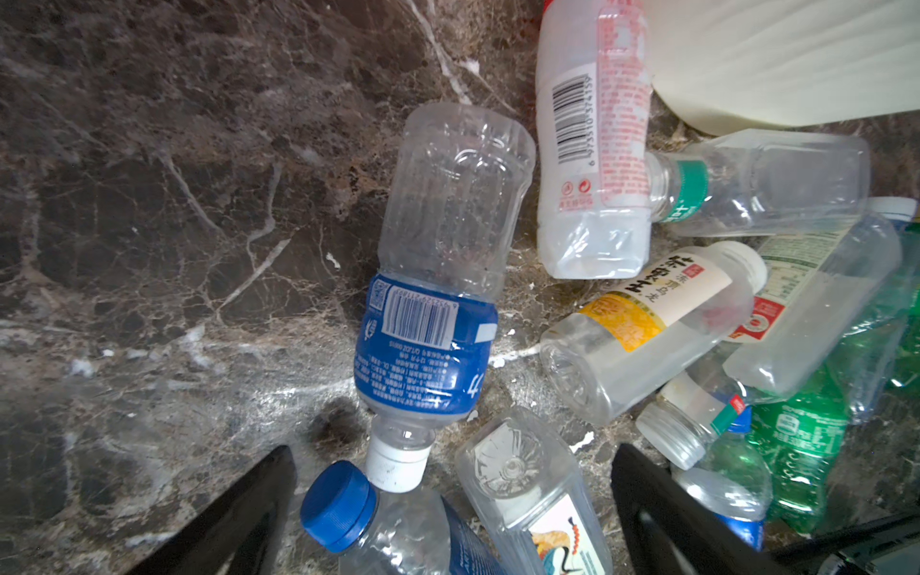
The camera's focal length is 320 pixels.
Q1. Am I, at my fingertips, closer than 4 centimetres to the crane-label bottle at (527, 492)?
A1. No.

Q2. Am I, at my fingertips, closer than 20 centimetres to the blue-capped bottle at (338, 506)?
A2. Yes.

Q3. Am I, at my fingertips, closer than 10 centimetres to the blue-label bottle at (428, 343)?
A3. Yes.

